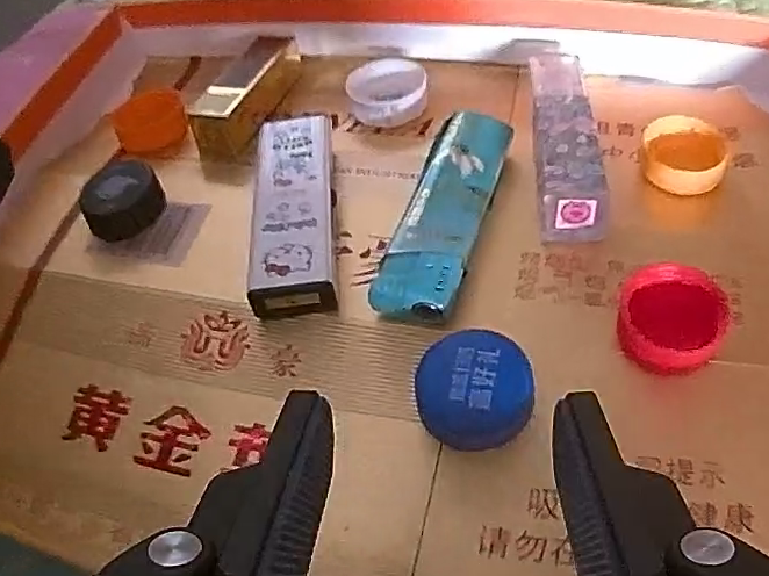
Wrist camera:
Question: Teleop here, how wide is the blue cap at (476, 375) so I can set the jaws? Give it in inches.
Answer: Around 1.1 inches

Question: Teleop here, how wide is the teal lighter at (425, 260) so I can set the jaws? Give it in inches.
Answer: Around 0.9 inches

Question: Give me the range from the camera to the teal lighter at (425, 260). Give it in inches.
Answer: Around 7.8 inches

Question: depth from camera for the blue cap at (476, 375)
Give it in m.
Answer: Around 0.171 meters

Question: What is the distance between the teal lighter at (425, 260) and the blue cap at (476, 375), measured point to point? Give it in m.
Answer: Around 0.040 meters

